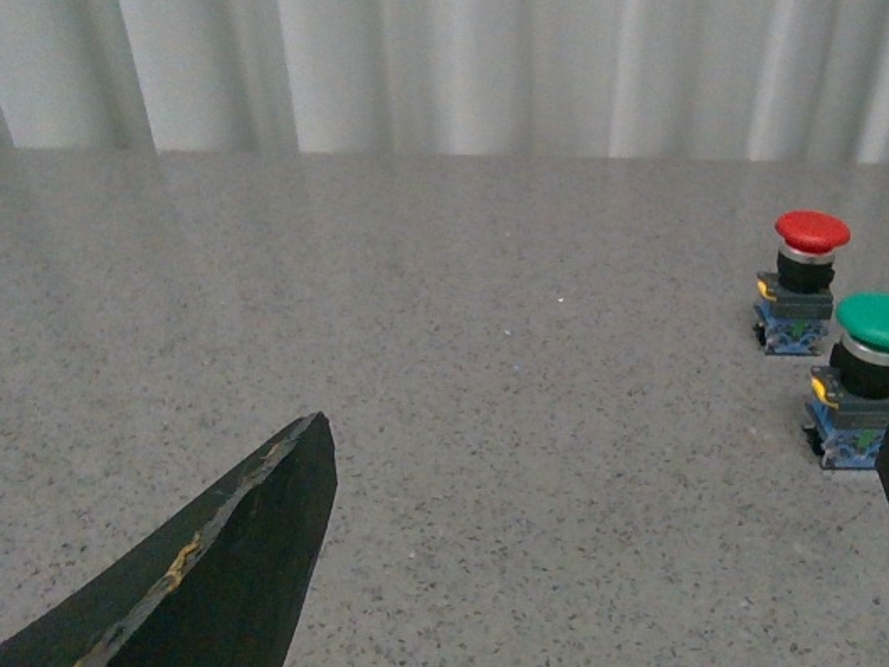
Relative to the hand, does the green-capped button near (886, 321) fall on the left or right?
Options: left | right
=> right
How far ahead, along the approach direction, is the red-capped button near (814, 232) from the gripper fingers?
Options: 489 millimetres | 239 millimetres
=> 239 millimetres
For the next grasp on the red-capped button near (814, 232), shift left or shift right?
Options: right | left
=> right
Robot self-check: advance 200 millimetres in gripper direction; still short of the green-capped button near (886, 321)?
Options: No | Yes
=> No
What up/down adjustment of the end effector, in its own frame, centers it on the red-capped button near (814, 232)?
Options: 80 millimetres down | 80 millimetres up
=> 80 millimetres down
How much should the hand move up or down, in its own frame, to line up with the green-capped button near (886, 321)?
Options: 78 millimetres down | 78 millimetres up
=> 78 millimetres down
